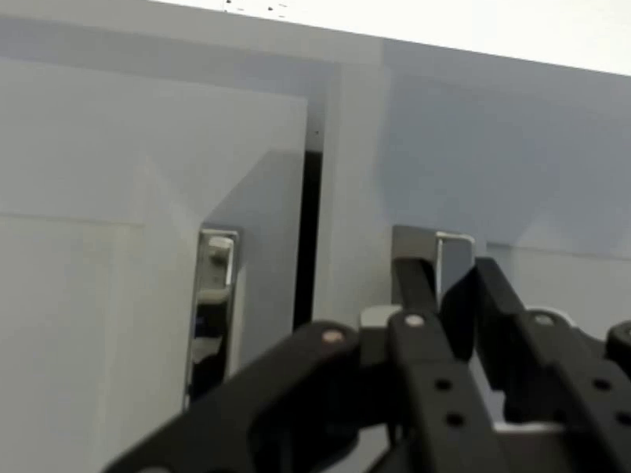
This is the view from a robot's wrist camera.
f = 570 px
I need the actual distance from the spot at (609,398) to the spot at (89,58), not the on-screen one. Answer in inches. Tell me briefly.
From the spot at (609,398) to the spot at (89,58) it is 8 inches.
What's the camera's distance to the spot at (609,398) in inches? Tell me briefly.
The spot at (609,398) lies at roughly 4 inches from the camera.
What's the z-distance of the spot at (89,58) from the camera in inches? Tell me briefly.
The spot at (89,58) is at a depth of 9 inches.
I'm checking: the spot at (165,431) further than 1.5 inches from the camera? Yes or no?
Yes.
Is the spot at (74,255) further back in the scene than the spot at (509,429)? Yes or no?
Yes.
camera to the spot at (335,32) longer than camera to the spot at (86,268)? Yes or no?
Yes.
